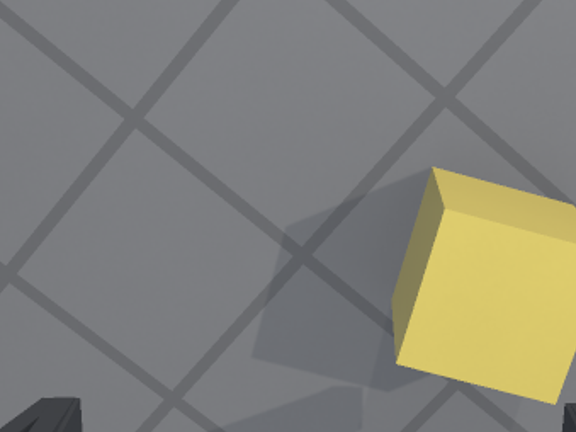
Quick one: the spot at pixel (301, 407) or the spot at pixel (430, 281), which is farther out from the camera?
The spot at pixel (301, 407) is deeper.
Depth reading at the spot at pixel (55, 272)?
157mm.
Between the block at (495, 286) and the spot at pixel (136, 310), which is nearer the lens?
The block at (495, 286), it seems.
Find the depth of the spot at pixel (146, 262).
It's about 155mm away.
